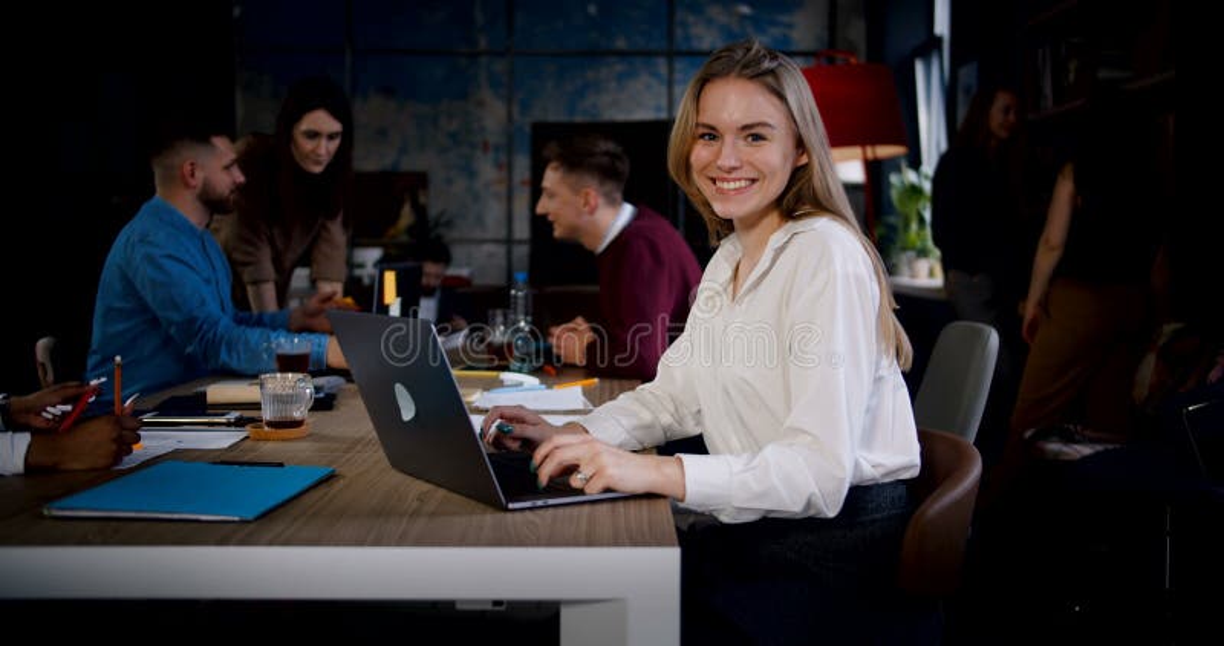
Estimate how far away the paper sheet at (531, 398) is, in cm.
218.6
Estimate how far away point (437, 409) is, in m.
1.312
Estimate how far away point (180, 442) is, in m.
1.715
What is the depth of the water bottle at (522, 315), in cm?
281.4
